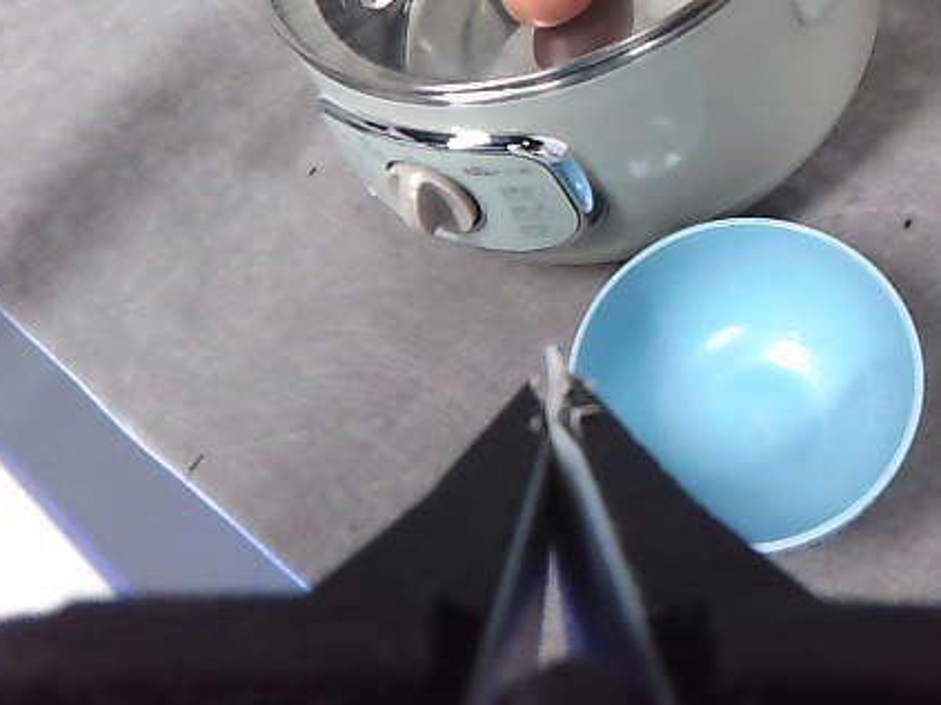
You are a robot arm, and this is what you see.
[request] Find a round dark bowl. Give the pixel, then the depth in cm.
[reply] I can't see the round dark bowl here.
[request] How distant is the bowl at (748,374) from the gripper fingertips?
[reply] About 27cm straight-line.
